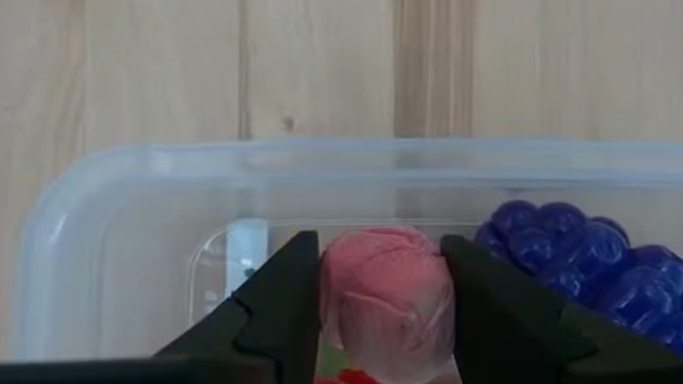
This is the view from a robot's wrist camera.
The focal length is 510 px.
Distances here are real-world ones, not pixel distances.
point (x=636, y=32) to point (x=600, y=211) dist: 5.8 centimeters
range to point (x=600, y=211): 15.8 centimeters
sensor-to-point (x=329, y=280) distance: 9.5 centimeters
